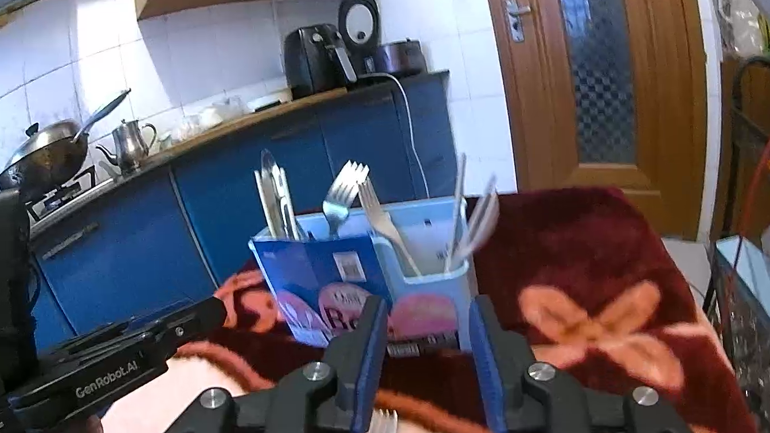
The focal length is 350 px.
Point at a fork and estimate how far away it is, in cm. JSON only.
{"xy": [343, 192], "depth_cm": 32.0}
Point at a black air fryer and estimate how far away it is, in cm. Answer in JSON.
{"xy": [317, 62], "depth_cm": 115.6}
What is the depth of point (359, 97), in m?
1.104
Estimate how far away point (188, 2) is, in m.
0.873
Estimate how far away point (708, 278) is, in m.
1.006
